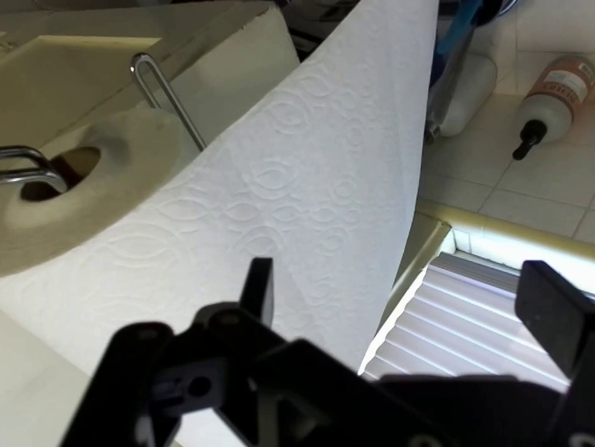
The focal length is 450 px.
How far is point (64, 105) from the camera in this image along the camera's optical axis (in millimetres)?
401

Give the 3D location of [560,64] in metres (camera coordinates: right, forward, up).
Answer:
(0.349, 0.596, 0.210)

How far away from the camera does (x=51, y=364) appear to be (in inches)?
13.27

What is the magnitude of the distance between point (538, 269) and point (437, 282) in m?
0.393

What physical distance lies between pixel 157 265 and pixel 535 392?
169 millimetres

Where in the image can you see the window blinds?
[466, 323]

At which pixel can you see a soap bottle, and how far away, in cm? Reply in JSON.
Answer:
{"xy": [558, 96], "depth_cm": 55.8}

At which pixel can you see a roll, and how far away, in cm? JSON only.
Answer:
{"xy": [113, 161], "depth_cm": 22.7}

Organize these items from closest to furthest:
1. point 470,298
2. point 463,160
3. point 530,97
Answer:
point 470,298
point 530,97
point 463,160

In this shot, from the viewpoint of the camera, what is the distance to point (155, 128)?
241 mm

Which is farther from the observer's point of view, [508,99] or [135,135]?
[508,99]

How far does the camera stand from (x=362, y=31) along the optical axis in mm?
283

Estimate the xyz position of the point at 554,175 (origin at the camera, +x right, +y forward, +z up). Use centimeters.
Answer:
(32.1, 56.3, 6.0)

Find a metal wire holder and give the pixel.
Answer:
(7, 164)

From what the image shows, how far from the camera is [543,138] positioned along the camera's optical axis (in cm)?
56.9

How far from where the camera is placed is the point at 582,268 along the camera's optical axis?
0.484 m

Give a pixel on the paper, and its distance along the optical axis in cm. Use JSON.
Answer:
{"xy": [304, 167], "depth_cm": 26.6}

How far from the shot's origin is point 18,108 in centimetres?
43.8

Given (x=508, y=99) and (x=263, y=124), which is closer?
(x=263, y=124)

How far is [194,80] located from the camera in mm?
365

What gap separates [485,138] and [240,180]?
519 millimetres

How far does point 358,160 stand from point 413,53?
11.8cm
